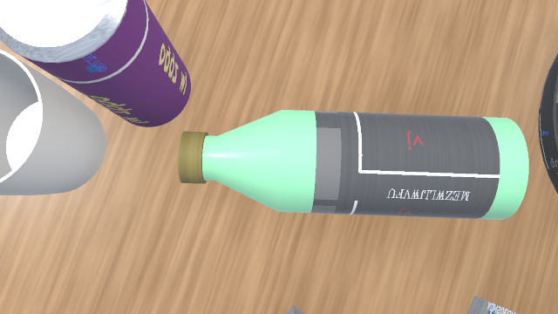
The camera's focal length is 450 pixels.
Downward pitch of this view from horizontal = 83 degrees
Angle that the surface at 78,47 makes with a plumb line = 45 degrees
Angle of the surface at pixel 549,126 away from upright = 3 degrees
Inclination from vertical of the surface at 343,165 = 81 degrees
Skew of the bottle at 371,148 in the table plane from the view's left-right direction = 2 degrees
